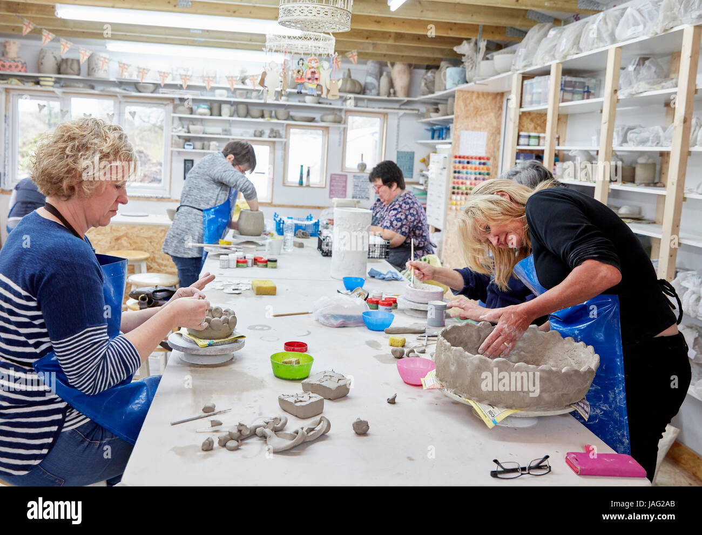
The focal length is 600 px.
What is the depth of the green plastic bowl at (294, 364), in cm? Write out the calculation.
Endpoints: (270, 359), (313, 361)
Real span ≈ 13.7 cm
Apparent span = √((313 − 270)² + (361 − 359)²) = 43 px
Depth = focal length × real span ÷ apparent span = 600 × 13.7 ÷ 43 = 191.2 cm
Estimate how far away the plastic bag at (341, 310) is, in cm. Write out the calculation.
Endpoints: (313, 313), (364, 323)
Real span ≈ 22.5 cm
Apparent span = √((364 − 313)² + (323 − 313)²) = 52 px
Depth = focal length × real span ÷ apparent span = 600 × 22.5 ÷ 52 = 259.6 cm
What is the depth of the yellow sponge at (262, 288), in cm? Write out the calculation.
Endpoints: (251, 287), (276, 287)
Real span ≈ 12.8 cm
Apparent span = 276 − 251 = 25 px
Depth = focal length × real span ÷ apparent span = 600 × 12.8 ÷ 25 = 307.2 cm
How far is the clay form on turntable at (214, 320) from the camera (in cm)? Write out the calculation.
Endpoints: (187, 329), (234, 328)
Real span ≈ 16.1 cm
Apparent span = √((234 − 187)² + (329 − 328)²) = 47 px
Depth = focal length × real span ÷ apparent span = 600 × 16.1 ÷ 47 = 205.5 cm
